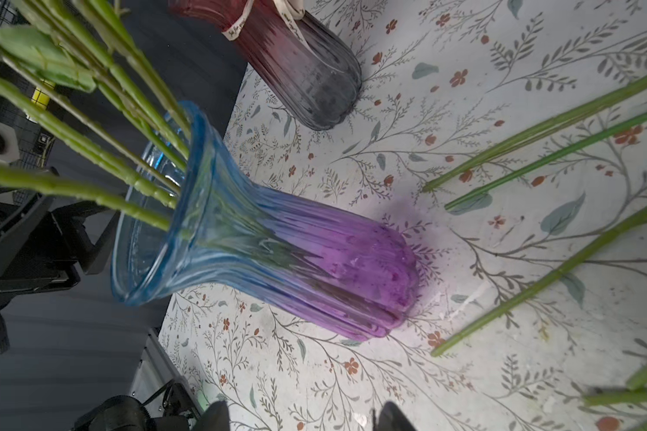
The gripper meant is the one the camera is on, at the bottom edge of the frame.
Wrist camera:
> Would lining up on the red vase mean heading right? (Y/N)
Y
> Quick sanity check: is the green stem seen at (506, 304) closer than 46 centimeters to the end effector tips? (Y/N)
Y
> How much farther forward along the gripper's pointing direction is the red vase than the fingertips?
About 31.9 centimeters
> Should the arm shift up or down, in the image from its camera, to be aimed at the red vase?
Up
